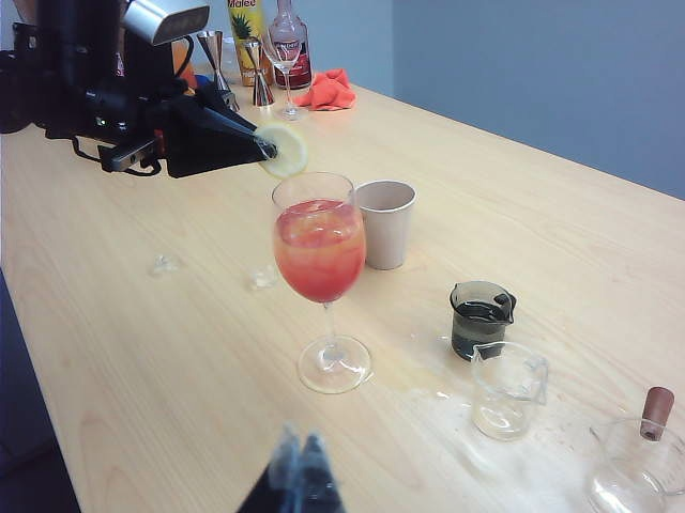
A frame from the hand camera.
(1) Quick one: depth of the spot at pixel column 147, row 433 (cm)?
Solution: 44.5 centimetres
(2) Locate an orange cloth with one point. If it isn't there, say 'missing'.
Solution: column 325, row 90
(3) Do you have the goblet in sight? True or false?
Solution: true
